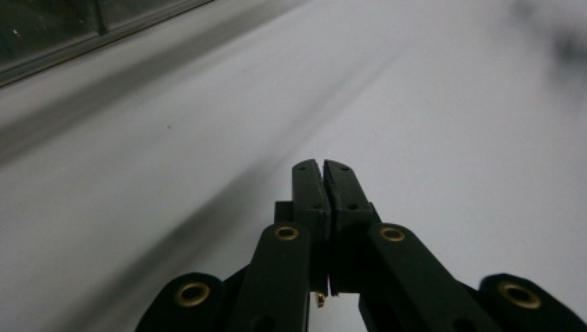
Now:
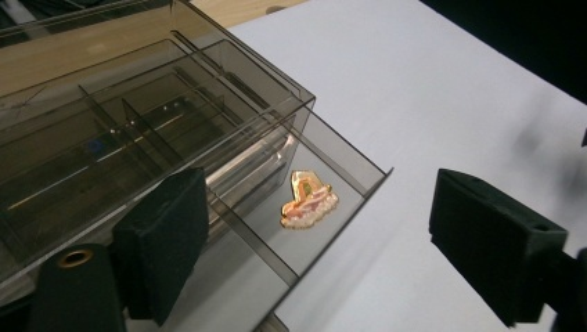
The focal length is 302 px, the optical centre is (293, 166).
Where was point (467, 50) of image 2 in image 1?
out of view
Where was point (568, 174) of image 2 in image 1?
[562, 44]
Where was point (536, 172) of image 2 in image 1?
[534, 36]
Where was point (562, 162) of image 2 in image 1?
[557, 33]
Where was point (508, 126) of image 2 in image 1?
out of view
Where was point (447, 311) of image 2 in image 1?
[458, 133]
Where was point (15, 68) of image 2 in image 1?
out of view
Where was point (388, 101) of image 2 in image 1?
out of view
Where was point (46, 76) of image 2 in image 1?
out of view
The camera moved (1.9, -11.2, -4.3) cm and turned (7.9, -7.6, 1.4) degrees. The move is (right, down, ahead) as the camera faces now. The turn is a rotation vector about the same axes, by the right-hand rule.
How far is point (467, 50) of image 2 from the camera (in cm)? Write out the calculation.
Match in image 1: out of view, so can't triangulate
Depth ≈ 46.8 cm
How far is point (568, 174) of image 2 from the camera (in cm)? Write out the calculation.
Match in image 1: (562, 44)
Lens distortion: small
Without the rotation = (562, 44) rotated by (-7.9, 7.6, -1.4) degrees = (624, 70)
Disparity in y = 70 - 174 = -104 px
Pixels from centre = 70 - 166 = -96 px
Depth = (focal length · move down - pixels from centre · move ahead) / disparity = (302 · (-11.2) - (-96) · (-4.3)) / (-104) = (-3382.4 - 412.8) / (-104) = -3795.2 / (-104) = 36.5 cm
